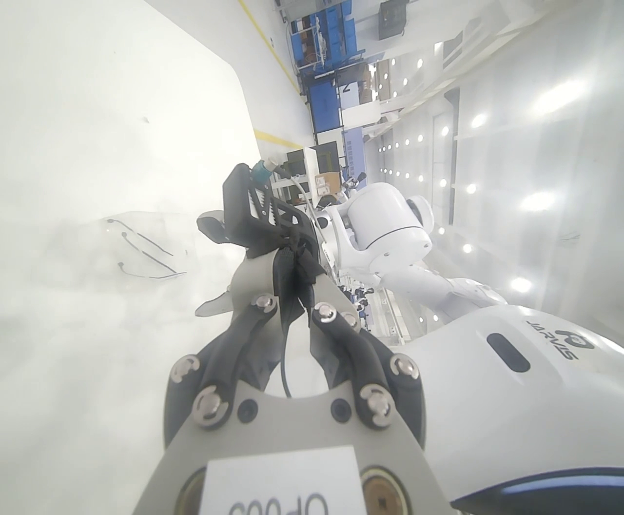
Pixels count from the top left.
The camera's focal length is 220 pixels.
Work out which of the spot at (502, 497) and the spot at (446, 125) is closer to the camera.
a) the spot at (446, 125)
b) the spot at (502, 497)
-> b
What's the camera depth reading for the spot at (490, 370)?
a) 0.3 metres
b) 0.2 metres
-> a
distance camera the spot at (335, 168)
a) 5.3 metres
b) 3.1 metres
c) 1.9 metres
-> b
